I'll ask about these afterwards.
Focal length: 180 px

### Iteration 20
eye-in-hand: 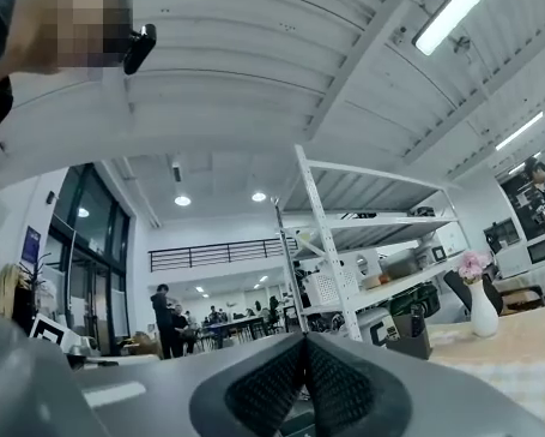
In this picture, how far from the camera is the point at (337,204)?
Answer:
About 1.70 meters.
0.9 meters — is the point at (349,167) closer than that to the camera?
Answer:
Nope
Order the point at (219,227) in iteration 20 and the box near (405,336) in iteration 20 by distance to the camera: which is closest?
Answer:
The box near (405,336) in iteration 20 is in front.
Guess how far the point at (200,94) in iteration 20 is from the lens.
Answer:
The point at (200,94) in iteration 20 sits about 1.52 meters away.

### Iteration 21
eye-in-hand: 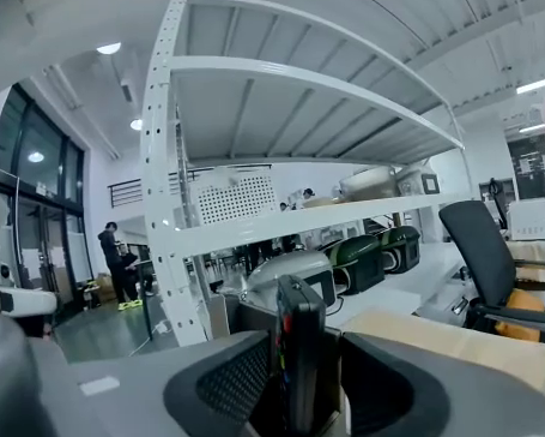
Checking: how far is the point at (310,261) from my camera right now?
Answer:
Somewhere near 0.63 meters.
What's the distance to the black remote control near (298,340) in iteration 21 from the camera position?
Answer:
The camera is 0.08 meters from the black remote control near (298,340) in iteration 21.
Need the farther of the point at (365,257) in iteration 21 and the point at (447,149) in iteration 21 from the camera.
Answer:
It would be the point at (447,149) in iteration 21.
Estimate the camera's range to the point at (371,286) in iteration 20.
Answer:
Its depth is about 1.28 meters.
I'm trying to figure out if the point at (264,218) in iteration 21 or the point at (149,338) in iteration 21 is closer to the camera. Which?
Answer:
The point at (264,218) in iteration 21 is nearer.
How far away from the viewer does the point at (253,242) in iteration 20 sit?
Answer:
The point at (253,242) in iteration 20 sits about 7.05 meters away.
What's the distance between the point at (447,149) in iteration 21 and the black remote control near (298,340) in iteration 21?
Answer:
Looks like 1.83 meters.
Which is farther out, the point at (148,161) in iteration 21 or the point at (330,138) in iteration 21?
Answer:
The point at (330,138) in iteration 21 is further away.
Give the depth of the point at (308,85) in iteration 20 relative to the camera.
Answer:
Somewhere near 1.63 meters.
